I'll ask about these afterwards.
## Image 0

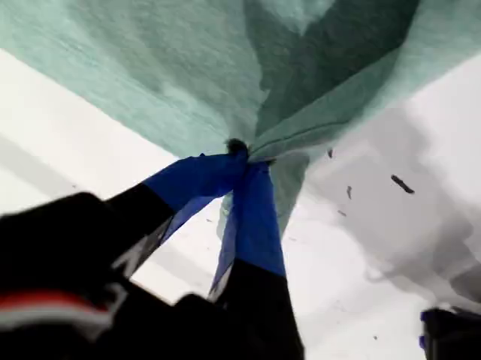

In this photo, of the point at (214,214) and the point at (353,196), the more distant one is the point at (214,214).
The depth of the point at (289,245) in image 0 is 245 millimeters.
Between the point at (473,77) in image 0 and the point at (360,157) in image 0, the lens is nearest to the point at (473,77) in image 0.
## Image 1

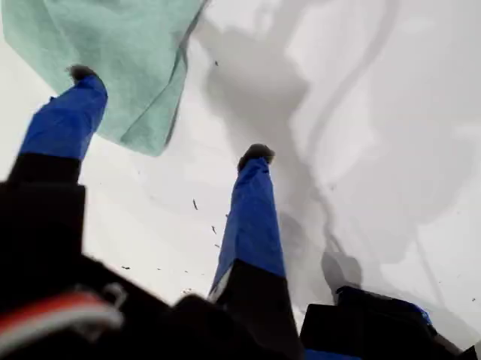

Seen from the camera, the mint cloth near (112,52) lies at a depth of 322 millimeters.
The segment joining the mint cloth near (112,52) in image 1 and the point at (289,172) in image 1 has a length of 185 millimeters.
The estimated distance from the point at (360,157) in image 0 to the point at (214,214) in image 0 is 100 millimeters.
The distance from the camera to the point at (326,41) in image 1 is 278 millimeters.
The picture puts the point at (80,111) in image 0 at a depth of 198 millimeters.
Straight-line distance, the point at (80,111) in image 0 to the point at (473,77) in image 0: 183 millimeters.
